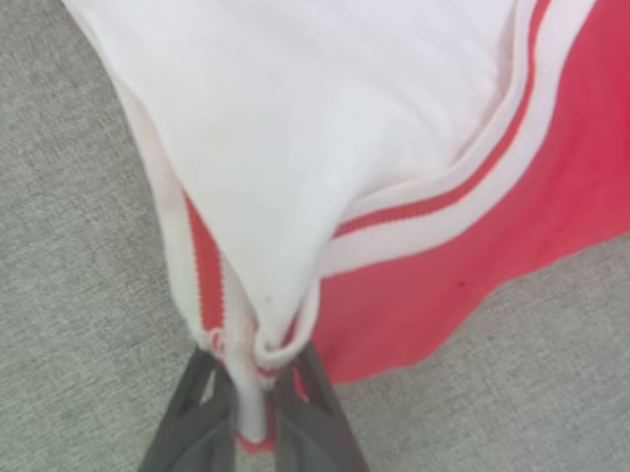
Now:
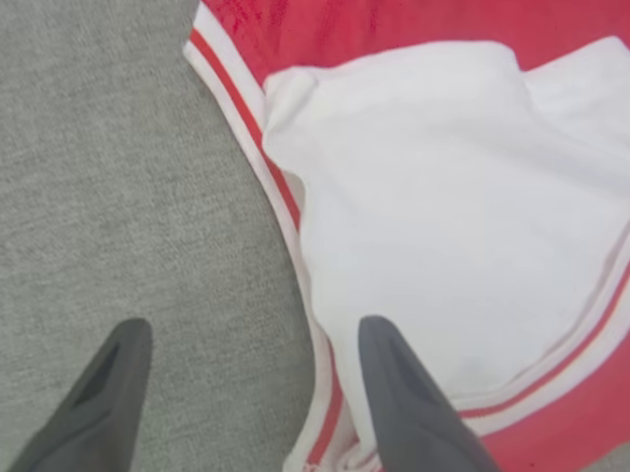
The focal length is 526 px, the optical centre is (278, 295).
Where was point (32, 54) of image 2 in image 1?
out of view
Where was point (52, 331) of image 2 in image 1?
out of view
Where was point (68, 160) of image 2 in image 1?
[1, 340]
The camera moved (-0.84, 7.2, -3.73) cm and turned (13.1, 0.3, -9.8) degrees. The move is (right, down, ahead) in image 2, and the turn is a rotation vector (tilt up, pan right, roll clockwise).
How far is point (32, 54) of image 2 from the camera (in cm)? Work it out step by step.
In image 1: out of view, so can't triangulate
Estimated depth ≈ 17.1 cm
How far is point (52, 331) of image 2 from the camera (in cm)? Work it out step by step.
In image 1: out of view, so can't triangulate
Estimated depth ≈ 15.7 cm
